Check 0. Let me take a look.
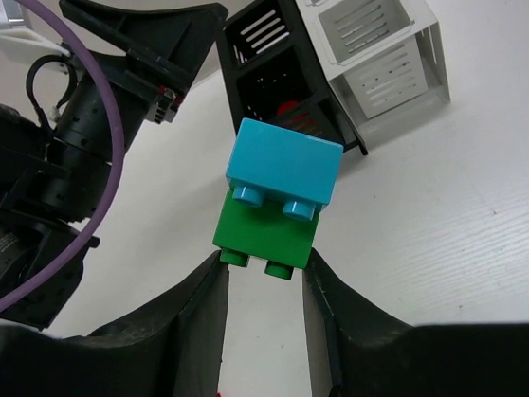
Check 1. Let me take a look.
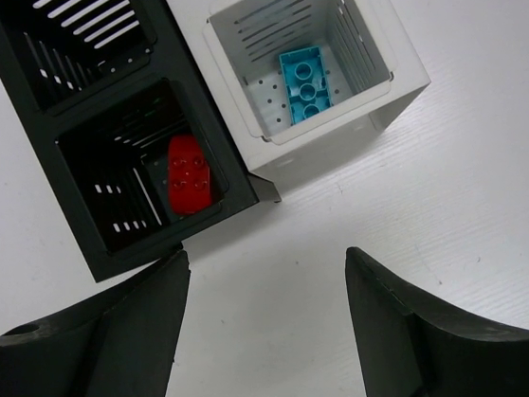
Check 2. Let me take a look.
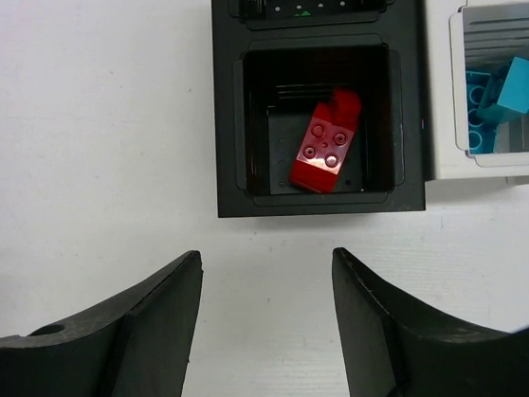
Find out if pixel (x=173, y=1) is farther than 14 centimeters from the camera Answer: Yes
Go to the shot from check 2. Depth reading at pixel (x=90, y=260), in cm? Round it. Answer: 34 centimeters
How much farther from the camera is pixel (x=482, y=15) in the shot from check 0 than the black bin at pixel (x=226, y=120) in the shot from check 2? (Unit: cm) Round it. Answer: 24 centimeters
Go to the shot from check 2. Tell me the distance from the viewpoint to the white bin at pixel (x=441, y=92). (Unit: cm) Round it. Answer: 18 centimeters
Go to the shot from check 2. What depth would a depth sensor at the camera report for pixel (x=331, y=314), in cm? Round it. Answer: 31 centimeters
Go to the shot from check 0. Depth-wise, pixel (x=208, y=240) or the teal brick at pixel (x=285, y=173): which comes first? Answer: The teal brick at pixel (x=285, y=173)
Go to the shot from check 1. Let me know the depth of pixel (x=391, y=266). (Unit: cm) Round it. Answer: 32 centimeters
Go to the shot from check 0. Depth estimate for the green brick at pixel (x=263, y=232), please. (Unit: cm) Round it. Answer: 12 centimeters
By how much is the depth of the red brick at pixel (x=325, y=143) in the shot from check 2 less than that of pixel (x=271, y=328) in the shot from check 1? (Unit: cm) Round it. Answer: 8 centimeters
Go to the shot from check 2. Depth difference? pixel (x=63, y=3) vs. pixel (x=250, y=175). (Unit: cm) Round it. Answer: 15 centimeters
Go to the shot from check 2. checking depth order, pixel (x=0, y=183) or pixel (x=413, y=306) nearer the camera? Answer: Pixel (x=413, y=306)
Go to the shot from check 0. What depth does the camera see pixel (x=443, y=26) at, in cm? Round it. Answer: 46 centimeters
